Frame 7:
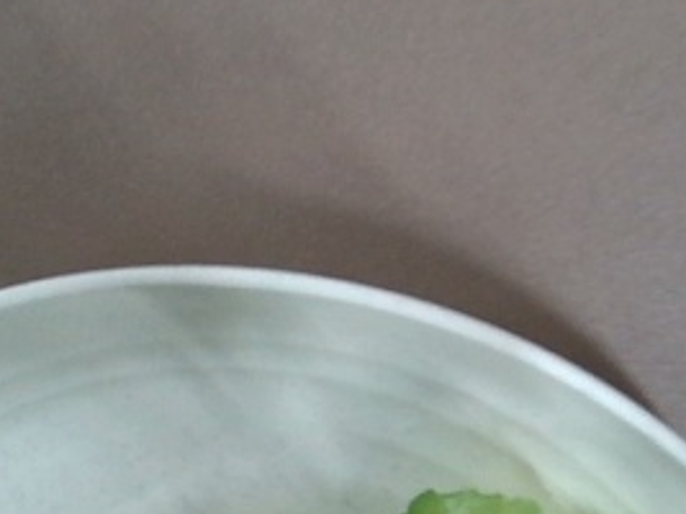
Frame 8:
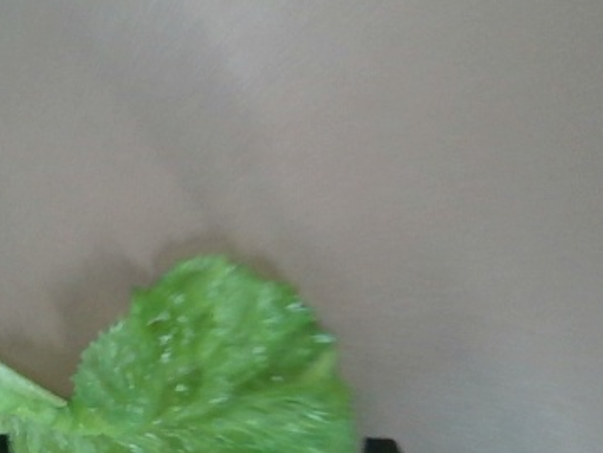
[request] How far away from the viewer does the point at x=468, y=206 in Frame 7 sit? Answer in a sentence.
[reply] The scene depth at the point at x=468, y=206 in Frame 7 is 17.0 cm.
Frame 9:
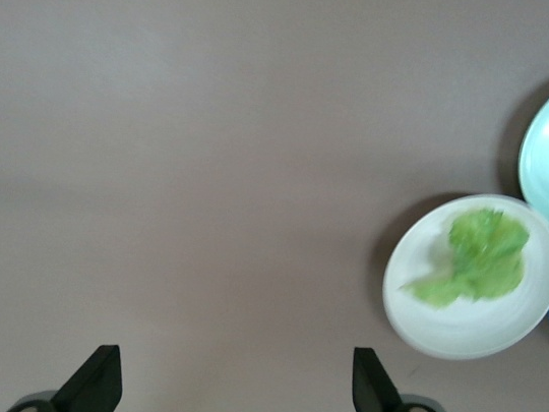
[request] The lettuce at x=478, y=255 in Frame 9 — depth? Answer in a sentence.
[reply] Judging by eye, the lettuce at x=478, y=255 in Frame 9 is 52.1 cm from the camera.
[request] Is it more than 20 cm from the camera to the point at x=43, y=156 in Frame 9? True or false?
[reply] True.
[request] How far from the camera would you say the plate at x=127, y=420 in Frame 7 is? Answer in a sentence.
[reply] Measured from the camera, the plate at x=127, y=420 in Frame 7 is 16.9 cm away.
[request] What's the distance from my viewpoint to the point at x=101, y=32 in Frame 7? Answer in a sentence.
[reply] The distance from the camera to the point at x=101, y=32 in Frame 7 is 16.8 cm.
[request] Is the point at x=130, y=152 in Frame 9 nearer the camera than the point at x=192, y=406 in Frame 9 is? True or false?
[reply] True.
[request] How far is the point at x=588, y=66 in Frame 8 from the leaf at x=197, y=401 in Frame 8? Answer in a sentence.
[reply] Measured in 3D, the distance from the point at x=588, y=66 in Frame 8 to the leaf at x=197, y=401 in Frame 8 is 19.7 cm.
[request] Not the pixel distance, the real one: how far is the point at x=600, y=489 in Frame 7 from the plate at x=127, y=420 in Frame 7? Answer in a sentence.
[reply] A string stretched from the point at x=600, y=489 in Frame 7 to the plate at x=127, y=420 in Frame 7 would measure 7.9 cm.
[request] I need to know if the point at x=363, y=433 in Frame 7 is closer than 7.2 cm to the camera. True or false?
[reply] False.
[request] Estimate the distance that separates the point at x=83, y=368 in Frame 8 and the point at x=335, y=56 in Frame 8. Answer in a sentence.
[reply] Taking depth into account, the point at x=83, y=368 in Frame 8 and the point at x=335, y=56 in Frame 8 are 15.9 cm apart.
